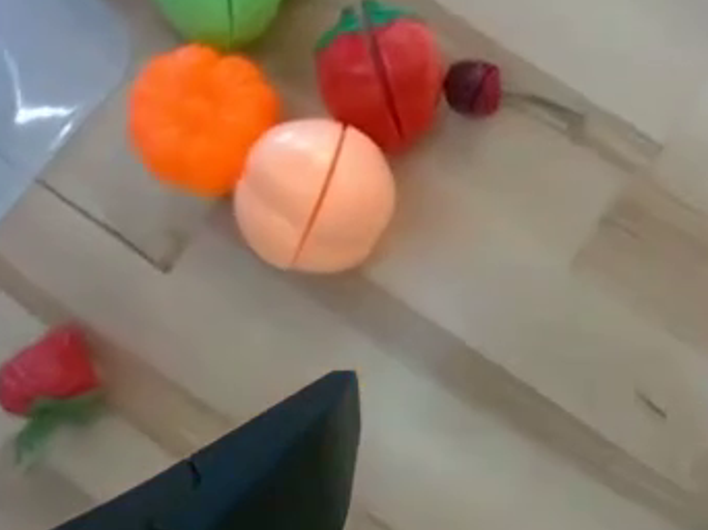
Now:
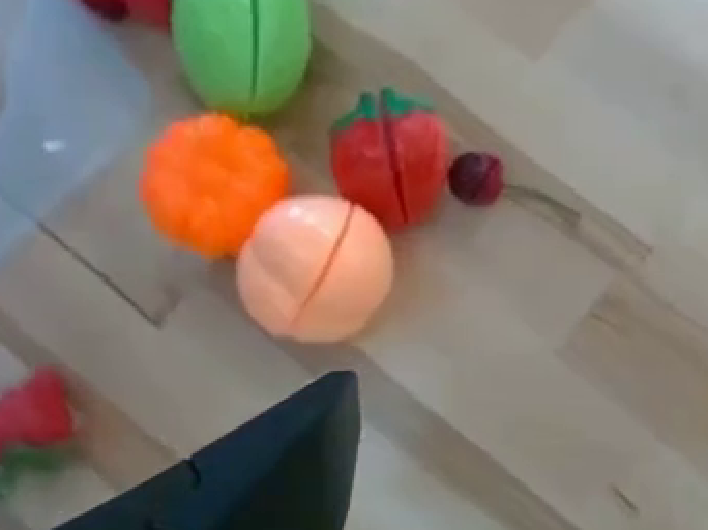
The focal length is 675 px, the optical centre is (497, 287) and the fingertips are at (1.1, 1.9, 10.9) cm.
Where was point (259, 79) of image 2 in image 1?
[235, 3]
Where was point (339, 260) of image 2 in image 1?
[336, 185]
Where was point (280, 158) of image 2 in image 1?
[267, 85]
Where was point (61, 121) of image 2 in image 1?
[42, 69]
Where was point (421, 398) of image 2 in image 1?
[436, 320]
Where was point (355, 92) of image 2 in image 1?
[337, 7]
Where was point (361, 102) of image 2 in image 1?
[343, 17]
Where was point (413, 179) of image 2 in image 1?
[404, 92]
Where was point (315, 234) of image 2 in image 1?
[308, 161]
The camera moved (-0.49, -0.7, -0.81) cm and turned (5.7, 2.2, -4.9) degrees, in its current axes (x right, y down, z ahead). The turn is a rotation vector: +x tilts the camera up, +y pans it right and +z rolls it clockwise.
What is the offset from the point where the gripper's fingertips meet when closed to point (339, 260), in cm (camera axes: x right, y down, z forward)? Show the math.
Same point in image 1: (336, 185)
Lens distortion: small
Corrected for the turn = (336, 185) rotated by (-5.7, -2.2, 4.9) degrees = (317, 238)
Parallax in x = 317 − 339 = -22 px
Pixels from centre = 317 − 497 = -180 px
Depth = (focal length × move right − pixels from centre × move ahead) / parallax = (675 × (-0.49) − (-180) × (-0.81)) / (-22) = (-330.75 − 145.8) / (-22) = -476.55 / (-22) = 21.7 cm
Right of the camera = (x − centre x) × depth / focal length = (339 − 497) × 21.7 / 675 = -5.1 cm
Down from the camera = (y − centre y) × depth / focal length = (260 − 287) × 21.7 / 675 = -0.9 cm
From the fingertips = (right, down, depth) − fingertips = (-5.1, -0.9, 21.7) − (1.1, 1.9, 10.9) = (-6.2, -2.8, 10.8) cm
If I closed now, would that point be between the fingertips? no
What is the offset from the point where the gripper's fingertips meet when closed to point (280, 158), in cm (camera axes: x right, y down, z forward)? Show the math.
Same point in image 1: (267, 85)
Lens distortion: small
Corrected for the turn = (267, 85) rotated by (-5.7, -2.2, 4.9) degrees = (259, 134)
Parallax in y = 134 − 158 = -24 px
Pixels from centre = 134 − 287 = -153 px
Depth = (focal length × move down − pixels from centre × move ahead) / parallax = (675 × (-0.7) − (-153) × (-0.81)) / (-24) = (-472.5 − 123.93) / (-24) = -596.43 / (-24) = 24.9 cm
Right of the camera = (x − centre x) × depth / focal length = (280 − 497) × 24.9 / 675 = -8.0 cm
Down from the camera = (y − centre y) × depth / focal length = (158 − 287) × 24.9 / 675 = -4.8 cm
From the fingertips = (right, down, depth) − fingertips = (-8.0, -4.8, 24.9) − (1.1, 1.9, 10.9) = (-9.1, -6.7, 14.0) cm
If I closed now, would that point be between the fingertips? no
